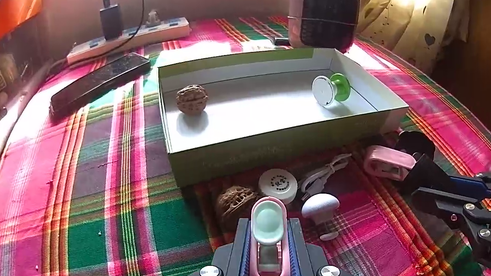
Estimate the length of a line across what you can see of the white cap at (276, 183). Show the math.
Physical size: about 2.7 cm
Edge pixels: (260, 177), (296, 191)
Size in the image = sqrt((296 - 260)^2 + (191 - 177)^2) = 39 px
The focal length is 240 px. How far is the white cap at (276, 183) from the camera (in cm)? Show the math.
Depth = focal length * physical size / size in the image = 240 * 2.7 / 39 = 16.6 cm
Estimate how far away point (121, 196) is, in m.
0.16
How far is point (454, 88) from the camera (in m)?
0.79
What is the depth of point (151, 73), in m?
0.29
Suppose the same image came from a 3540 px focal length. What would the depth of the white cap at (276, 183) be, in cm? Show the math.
Depth = focal length * physical size / size in the image = 3540 * 2.7 / 39 = 245.1 cm
